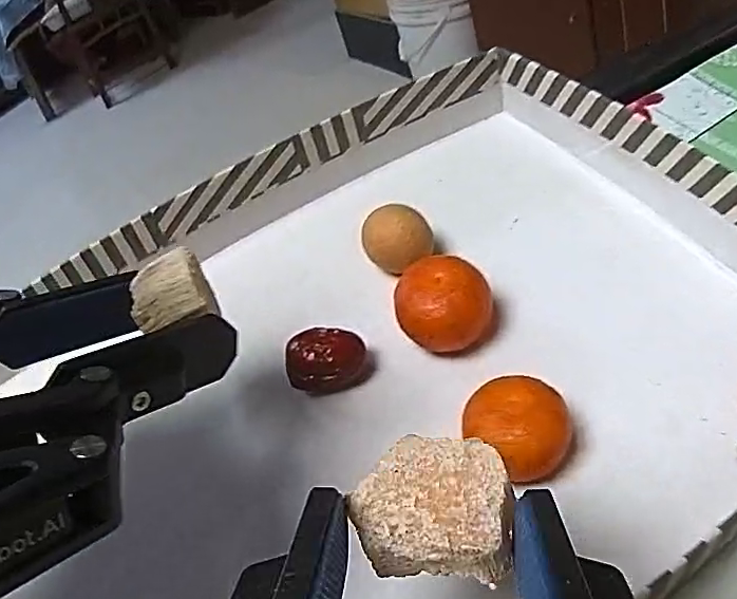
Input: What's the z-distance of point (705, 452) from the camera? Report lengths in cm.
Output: 17.2
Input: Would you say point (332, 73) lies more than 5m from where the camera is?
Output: no
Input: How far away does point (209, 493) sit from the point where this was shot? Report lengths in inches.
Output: 8.1
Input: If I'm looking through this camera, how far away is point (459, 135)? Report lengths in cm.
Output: 30.9
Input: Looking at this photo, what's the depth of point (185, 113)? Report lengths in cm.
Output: 252.9
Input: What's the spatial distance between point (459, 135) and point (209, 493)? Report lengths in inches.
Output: 8.0
